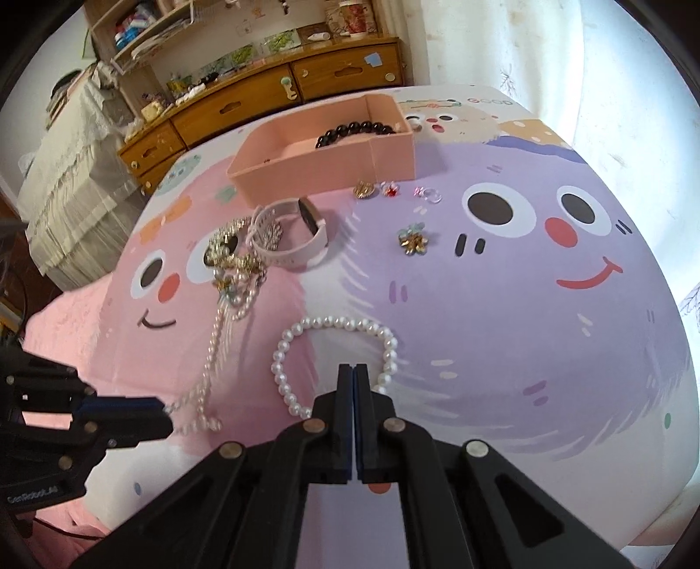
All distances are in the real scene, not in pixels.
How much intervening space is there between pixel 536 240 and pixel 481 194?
6.5 cm

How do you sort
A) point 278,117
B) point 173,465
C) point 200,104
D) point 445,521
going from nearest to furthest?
point 445,521 → point 173,465 → point 278,117 → point 200,104

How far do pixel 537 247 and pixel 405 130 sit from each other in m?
0.15

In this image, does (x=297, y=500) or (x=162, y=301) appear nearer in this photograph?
(x=297, y=500)

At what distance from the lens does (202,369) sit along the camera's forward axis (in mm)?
177

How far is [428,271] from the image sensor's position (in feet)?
0.58

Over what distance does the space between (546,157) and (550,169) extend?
28mm

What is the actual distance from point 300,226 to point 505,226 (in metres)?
0.17

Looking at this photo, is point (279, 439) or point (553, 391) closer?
point (279, 439)

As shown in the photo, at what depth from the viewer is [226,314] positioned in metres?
0.20

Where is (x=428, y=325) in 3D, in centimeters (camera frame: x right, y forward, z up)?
(4.7, 15.9, -1.5)

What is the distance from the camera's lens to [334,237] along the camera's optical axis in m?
0.21

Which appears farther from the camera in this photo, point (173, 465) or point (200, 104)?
point (200, 104)

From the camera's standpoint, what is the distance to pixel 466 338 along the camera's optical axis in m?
0.15

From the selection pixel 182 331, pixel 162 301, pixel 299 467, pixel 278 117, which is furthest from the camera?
pixel 278 117

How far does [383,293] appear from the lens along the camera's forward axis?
17.6 cm

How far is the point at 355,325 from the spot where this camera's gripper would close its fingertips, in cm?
4.4

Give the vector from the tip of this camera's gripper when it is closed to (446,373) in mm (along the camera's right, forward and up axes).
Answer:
(53, 14, -4)

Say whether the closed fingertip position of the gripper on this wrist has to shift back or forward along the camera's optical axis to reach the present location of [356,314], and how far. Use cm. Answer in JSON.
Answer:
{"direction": "forward", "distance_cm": 4.3}

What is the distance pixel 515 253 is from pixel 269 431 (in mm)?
208

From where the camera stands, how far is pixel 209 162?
0.36 meters

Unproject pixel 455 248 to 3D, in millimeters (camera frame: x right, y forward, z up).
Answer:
(75, 181, 38)

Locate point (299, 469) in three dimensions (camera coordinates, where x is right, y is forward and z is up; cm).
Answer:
(-1.4, 6.2, -4.6)

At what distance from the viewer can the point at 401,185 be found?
22.4 cm

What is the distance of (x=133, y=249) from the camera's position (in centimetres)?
29.9

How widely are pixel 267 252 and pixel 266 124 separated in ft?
0.71

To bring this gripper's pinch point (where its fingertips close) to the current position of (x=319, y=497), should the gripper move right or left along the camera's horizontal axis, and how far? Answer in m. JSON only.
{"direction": "left", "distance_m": 0.019}
